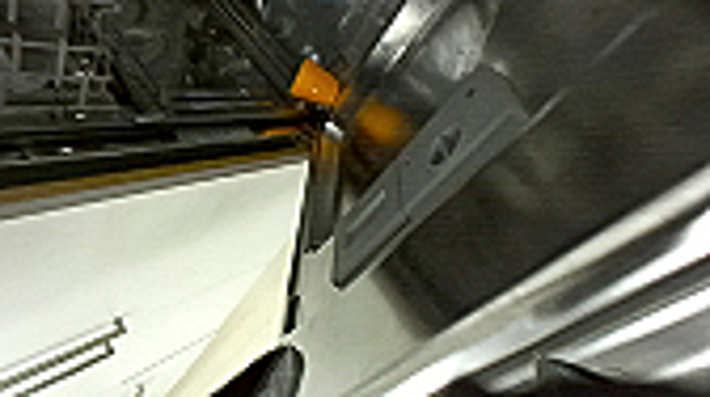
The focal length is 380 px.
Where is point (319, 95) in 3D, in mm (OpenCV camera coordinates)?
(-66, -193, 711)

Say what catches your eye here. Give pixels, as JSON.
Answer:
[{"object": "lowered door", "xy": [551, 158]}]

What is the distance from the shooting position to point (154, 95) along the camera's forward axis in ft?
1.649

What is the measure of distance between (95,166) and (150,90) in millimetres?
129

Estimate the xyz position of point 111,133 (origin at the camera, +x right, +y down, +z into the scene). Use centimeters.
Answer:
(-28.4, -7.7, 44.8)

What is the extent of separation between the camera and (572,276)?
6.35 inches

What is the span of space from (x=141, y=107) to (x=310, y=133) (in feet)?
0.968

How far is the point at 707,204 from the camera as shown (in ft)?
0.428

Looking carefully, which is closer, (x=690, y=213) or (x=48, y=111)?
(x=690, y=213)

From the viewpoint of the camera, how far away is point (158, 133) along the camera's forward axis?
1.622 ft

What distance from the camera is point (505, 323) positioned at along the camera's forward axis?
6.91 inches

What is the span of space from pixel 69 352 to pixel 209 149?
0.461m

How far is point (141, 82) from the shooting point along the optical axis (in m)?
0.497

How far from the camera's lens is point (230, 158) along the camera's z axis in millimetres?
579

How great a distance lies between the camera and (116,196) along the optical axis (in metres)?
0.438

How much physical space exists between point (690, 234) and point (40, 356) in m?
0.850

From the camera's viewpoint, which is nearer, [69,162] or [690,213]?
[690,213]
